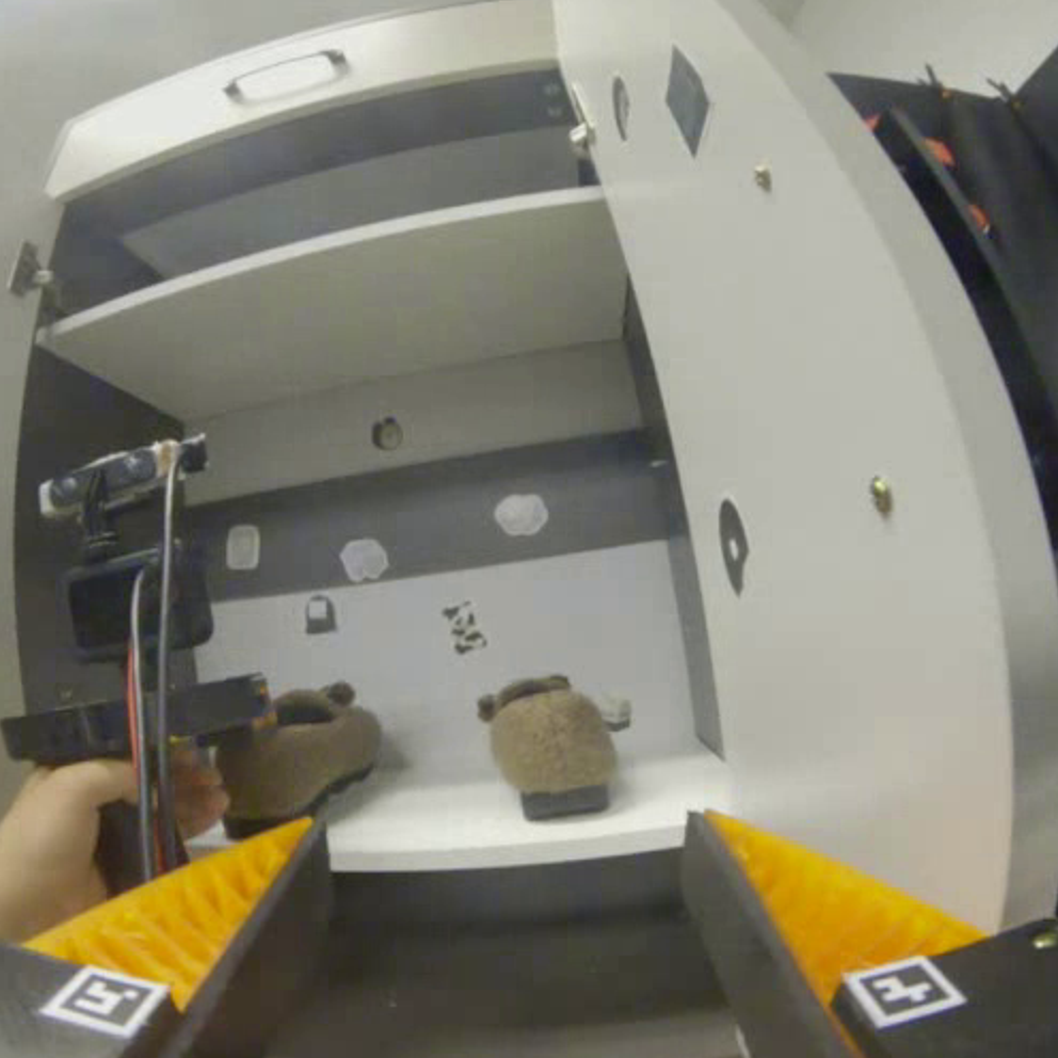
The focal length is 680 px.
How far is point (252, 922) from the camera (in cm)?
9.6
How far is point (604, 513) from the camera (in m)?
0.652
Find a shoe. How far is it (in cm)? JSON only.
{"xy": [551, 739], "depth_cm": 39.0}
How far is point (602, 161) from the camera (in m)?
0.387
